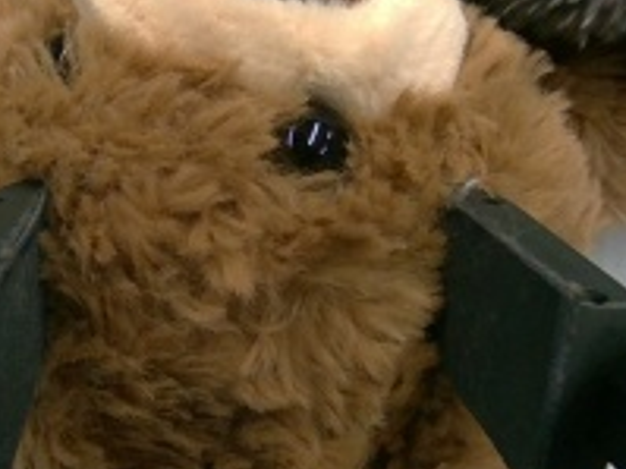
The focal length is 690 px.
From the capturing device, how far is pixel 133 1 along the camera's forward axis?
3.40 inches

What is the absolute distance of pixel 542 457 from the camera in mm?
79

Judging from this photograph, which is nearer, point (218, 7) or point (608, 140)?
point (218, 7)

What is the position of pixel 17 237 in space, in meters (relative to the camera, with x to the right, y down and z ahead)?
(-0.034, 0.001, 0.074)

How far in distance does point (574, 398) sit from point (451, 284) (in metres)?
0.02

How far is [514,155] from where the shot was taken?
0.10 m

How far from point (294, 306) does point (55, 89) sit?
43 millimetres

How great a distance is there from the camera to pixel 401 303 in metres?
0.10

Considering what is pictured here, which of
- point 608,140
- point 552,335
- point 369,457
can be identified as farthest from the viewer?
point 608,140

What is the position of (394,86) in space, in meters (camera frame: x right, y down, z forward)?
(0.010, -0.020, 0.093)

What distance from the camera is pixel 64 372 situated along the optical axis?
0.293 feet

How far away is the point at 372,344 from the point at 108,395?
0.04 metres

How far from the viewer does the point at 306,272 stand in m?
0.09

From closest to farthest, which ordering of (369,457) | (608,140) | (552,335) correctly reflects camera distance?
(552,335), (369,457), (608,140)

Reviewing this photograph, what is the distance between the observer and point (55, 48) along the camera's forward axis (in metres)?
0.09

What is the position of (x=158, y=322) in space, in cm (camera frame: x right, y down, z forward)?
(-2.0, 1.2, 8.8)

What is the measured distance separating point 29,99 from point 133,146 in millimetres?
17

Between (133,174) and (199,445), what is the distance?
0.04 metres

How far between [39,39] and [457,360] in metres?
0.07

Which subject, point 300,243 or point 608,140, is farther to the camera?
point 608,140

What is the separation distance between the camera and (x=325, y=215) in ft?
0.30

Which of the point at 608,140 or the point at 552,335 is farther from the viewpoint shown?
the point at 608,140

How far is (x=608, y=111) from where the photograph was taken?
0.450 feet
